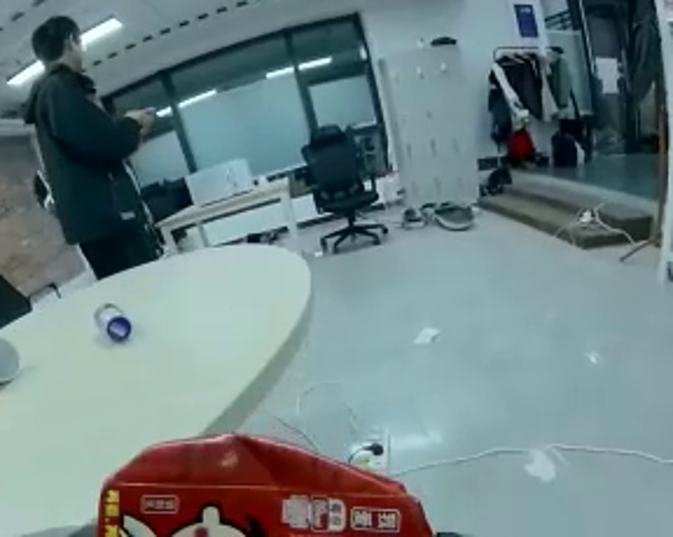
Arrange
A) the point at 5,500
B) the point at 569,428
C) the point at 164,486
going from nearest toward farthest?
the point at 164,486 < the point at 5,500 < the point at 569,428

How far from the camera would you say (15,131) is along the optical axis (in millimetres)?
3469

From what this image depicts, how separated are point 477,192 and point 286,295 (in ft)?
14.784

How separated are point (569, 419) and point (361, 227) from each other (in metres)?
2.611

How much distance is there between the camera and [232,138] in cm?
475.8

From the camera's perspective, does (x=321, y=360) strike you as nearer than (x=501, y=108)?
Yes

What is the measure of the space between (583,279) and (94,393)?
241.1 centimetres

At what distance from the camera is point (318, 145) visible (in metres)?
3.494

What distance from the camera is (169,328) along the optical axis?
1.366ft

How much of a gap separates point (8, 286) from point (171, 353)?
2480 mm

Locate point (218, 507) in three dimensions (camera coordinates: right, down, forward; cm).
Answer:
(-2.3, 4.8, 5.8)

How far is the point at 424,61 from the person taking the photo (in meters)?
4.014

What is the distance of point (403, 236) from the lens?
11.222 feet

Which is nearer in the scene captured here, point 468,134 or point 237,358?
point 237,358

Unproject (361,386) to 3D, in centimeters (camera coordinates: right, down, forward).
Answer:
(10.8, 46.9, 138.8)

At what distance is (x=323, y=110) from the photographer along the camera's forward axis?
4784 millimetres

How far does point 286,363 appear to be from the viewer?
0.316 m
